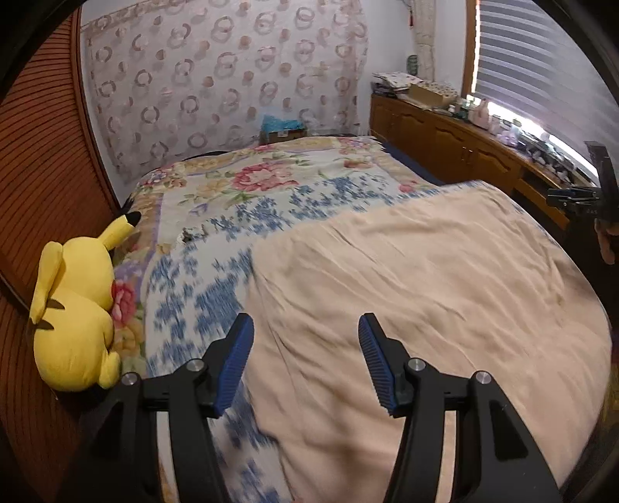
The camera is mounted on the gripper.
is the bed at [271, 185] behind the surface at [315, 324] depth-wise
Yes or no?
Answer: Yes.
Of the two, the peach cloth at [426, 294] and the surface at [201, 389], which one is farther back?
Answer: The peach cloth at [426, 294].
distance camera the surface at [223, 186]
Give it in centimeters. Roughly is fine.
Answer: 93 centimeters.
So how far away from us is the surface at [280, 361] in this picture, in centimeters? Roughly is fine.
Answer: 17 centimeters.
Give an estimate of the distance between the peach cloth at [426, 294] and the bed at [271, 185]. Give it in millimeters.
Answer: 819 millimeters.
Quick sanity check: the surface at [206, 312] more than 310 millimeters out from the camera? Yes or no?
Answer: No.
